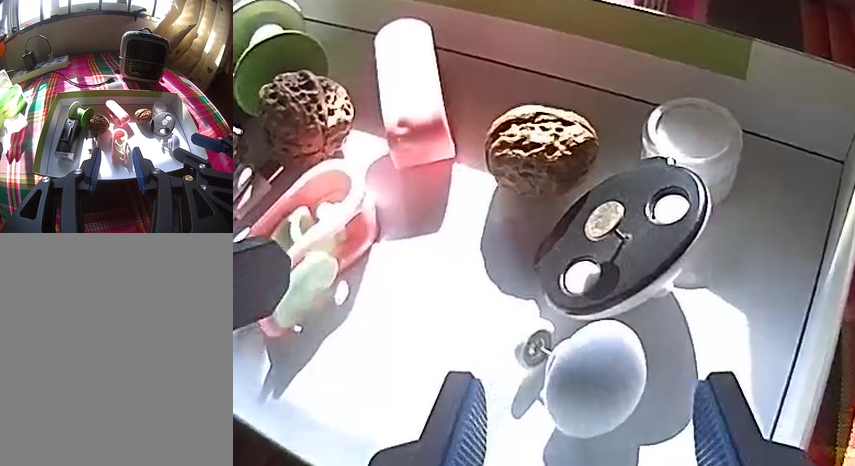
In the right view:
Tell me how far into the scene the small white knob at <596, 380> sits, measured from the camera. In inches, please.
5.4
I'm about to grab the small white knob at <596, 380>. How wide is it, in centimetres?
2.3
